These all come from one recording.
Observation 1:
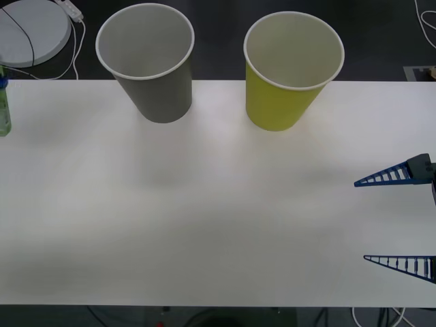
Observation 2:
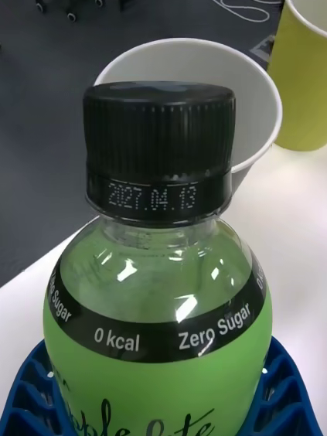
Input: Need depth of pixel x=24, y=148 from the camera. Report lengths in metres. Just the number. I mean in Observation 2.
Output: 1.56
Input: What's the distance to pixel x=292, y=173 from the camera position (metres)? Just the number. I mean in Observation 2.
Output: 0.57
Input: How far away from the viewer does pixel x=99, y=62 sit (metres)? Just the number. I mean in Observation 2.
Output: 1.84
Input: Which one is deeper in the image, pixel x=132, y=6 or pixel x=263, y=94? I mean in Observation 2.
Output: pixel x=132, y=6
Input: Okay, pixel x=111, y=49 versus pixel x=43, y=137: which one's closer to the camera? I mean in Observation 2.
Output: pixel x=43, y=137
